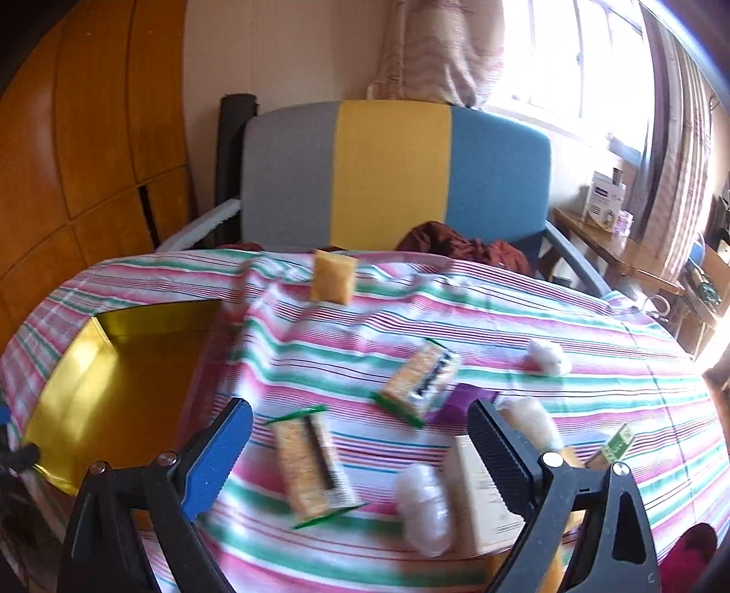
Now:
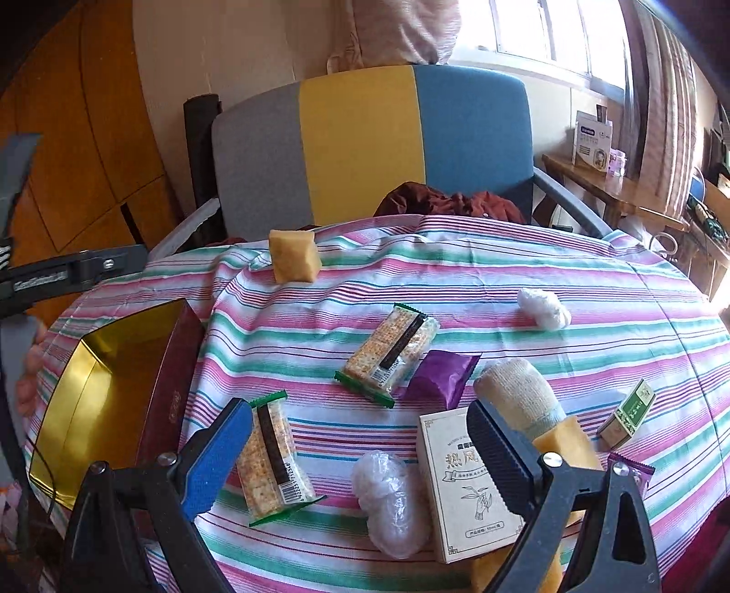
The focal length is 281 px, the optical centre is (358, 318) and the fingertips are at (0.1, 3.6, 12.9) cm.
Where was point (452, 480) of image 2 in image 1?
[482, 488]
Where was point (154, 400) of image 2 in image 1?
[189, 398]
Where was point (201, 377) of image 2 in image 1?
[236, 380]
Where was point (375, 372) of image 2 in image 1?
[409, 396]
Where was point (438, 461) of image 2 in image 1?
[472, 473]
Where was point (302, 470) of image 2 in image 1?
[347, 479]
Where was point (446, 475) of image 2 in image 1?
[477, 484]
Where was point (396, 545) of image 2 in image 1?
[433, 543]
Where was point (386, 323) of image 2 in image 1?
[418, 355]
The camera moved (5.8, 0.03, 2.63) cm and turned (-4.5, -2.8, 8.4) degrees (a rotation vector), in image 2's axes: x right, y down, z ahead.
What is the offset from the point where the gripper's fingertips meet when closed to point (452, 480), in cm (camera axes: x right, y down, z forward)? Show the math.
Same point in image 1: (482, 488)
Lens distortion: too large to triangulate
Depth ≈ 13.4 cm
Right of the camera ≈ 5.3 cm
Down from the camera ≈ 9.2 cm
Offset = (right, down, depth) - fingertips = (5.3, 9.2, 13.4) - (0.1, 3.6, 12.9) = (5.2, 5.6, 0.5) cm
Between the fingers? no
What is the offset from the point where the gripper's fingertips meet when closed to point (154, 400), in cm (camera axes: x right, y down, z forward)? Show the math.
Same point in image 1: (189, 398)
Lens distortion: too large to triangulate
Depth ≈ 19.5 cm
Right of the camera ≈ -18.3 cm
Down from the camera ≈ 7.3 cm
Offset = (right, down, depth) - fingertips = (-18.3, 7.3, 19.5) - (0.1, 3.6, 12.9) = (-18.4, 3.7, 6.6) cm
Between the fingers? no
